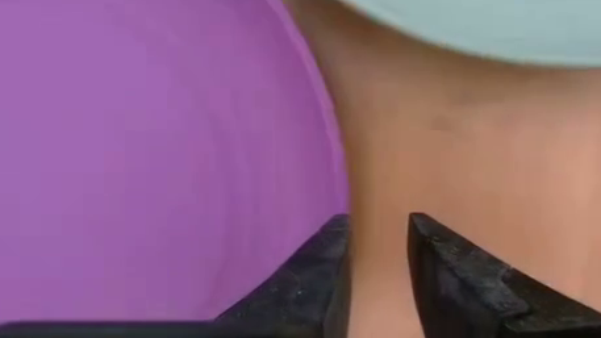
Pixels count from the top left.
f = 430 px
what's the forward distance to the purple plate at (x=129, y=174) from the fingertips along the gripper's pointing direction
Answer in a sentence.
To be level with the purple plate at (x=129, y=174), the gripper must still advance 3cm.

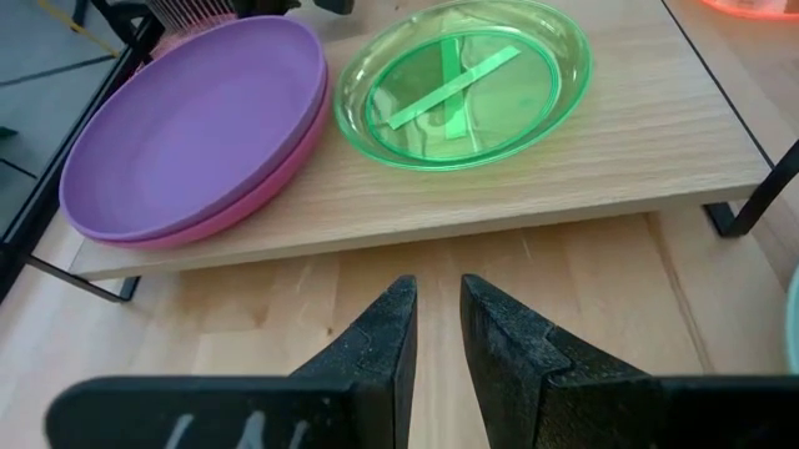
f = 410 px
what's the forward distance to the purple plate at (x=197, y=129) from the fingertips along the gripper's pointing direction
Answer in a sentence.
To be level with the purple plate at (x=197, y=129), the gripper must still advance 21cm.

